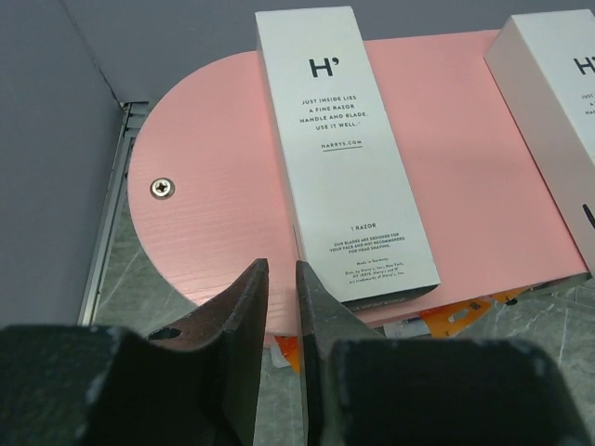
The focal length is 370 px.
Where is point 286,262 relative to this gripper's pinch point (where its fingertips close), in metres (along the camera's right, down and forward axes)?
(0.001, 0.001, 0.037)

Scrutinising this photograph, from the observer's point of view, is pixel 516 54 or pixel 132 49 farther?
pixel 132 49

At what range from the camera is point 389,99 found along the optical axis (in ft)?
0.75

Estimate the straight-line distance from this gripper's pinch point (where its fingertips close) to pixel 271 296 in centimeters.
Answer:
3.5

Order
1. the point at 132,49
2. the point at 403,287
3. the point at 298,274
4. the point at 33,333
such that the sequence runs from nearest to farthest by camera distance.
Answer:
the point at 33,333
the point at 298,274
the point at 403,287
the point at 132,49

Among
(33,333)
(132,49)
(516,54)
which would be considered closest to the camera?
(33,333)

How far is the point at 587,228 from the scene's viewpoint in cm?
19.5

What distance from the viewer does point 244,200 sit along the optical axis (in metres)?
0.20

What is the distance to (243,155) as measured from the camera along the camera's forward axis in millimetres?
207

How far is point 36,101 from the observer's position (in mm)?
411

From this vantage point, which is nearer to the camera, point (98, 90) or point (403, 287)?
point (403, 287)

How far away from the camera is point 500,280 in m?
0.19

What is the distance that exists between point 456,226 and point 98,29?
1.754 ft

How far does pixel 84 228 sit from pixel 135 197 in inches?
16.02

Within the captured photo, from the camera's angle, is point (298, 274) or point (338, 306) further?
point (298, 274)

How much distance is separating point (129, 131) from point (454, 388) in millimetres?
700

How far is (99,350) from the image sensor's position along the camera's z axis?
3.3 centimetres

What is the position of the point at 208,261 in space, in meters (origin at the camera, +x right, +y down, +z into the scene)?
(-0.044, 0.018, 0.184)

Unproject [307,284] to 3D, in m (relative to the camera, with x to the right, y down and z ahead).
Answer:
(0.003, 0.018, 0.112)

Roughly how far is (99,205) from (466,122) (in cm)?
54.6

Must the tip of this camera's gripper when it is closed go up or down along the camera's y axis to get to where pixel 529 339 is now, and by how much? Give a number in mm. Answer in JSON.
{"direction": "down", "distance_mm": 158}

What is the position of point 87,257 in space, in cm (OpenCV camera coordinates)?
(-31.5, 4.9, 54.6)

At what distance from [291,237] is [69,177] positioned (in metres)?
0.43

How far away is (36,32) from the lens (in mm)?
405

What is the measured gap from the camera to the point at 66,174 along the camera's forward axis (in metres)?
0.48

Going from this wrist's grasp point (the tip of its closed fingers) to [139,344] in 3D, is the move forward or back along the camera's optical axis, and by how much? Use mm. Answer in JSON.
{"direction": "back", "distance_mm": 112}

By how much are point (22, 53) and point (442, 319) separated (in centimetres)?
50.2
